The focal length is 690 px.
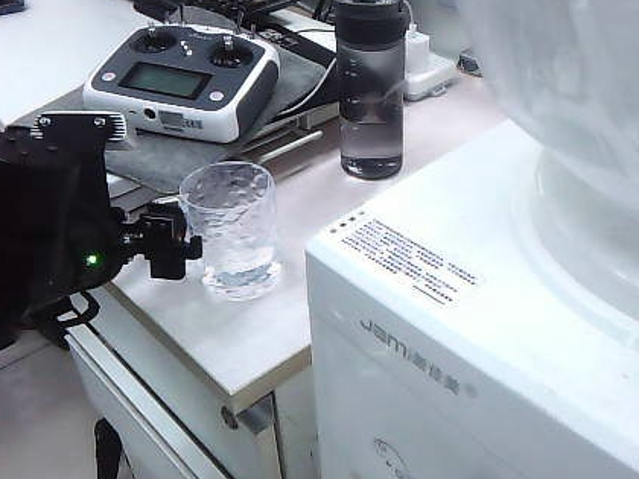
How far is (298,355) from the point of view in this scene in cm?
56.1

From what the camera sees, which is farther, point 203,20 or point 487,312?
point 203,20

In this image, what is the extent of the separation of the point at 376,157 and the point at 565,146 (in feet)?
1.68

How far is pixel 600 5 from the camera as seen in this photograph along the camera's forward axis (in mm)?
196

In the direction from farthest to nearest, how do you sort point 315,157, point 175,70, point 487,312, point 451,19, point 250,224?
point 451,19
point 315,157
point 175,70
point 250,224
point 487,312

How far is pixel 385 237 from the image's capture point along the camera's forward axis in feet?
1.09

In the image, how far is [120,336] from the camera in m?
0.77

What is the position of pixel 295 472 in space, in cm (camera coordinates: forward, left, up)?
(61.3, 2.1, -20.9)

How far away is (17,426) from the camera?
1474mm

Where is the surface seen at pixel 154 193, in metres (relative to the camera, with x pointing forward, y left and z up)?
(0.738, 0.172, 0.047)

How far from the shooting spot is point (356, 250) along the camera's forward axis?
1.067ft

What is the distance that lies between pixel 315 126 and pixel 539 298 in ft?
1.81

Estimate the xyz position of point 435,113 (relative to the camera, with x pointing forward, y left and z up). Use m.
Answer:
(0.892, -0.150, 0.162)

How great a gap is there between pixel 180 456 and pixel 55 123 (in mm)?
377

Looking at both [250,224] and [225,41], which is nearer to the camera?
[250,224]

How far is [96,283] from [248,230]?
125 millimetres

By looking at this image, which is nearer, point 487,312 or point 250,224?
point 487,312

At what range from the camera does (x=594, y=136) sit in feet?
0.74

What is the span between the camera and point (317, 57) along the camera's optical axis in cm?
85.8

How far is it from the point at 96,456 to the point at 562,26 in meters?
1.26

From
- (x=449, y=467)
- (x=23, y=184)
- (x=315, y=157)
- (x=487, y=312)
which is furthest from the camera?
(x=315, y=157)

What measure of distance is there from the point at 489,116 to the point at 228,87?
354 millimetres

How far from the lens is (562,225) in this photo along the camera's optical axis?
12.09 inches
